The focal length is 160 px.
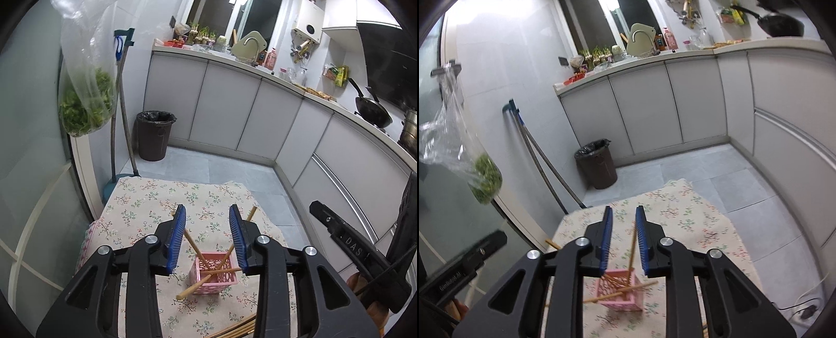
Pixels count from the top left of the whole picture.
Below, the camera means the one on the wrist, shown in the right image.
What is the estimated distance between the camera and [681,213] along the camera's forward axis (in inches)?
17.76

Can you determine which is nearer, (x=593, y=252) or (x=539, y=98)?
(x=593, y=252)

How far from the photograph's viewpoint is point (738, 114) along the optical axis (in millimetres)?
832

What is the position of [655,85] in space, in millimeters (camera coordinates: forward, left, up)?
(974, -208, 594)

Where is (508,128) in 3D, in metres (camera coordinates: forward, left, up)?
(0.575, 0.532, 0.203)

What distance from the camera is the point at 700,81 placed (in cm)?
91.5

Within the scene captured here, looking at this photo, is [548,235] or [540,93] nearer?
[548,235]

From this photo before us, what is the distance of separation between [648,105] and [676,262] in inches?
44.44

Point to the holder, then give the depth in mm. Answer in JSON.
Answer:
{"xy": [621, 293], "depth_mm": 258}

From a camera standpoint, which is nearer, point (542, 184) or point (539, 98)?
point (542, 184)

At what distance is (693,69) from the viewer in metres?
0.873

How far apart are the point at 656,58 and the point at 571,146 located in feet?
2.881

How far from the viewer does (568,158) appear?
3.552 feet

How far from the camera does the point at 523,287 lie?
0.045 m

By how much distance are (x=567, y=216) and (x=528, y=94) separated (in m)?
0.712

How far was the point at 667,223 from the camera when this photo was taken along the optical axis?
43.9cm

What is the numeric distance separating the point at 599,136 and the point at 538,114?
52.3 centimetres

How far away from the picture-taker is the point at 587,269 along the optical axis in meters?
0.068
